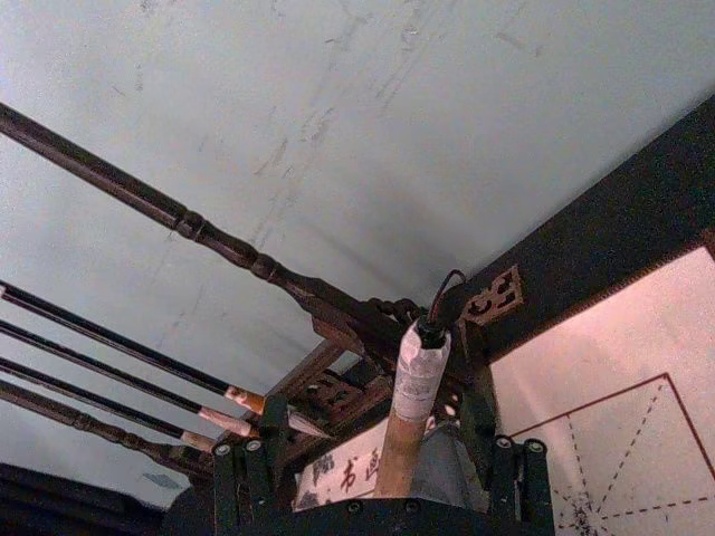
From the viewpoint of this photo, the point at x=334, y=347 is 256 mm away.
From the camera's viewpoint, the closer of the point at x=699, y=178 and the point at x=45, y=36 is the point at x=699, y=178.
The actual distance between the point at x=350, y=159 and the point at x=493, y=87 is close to 102 mm.
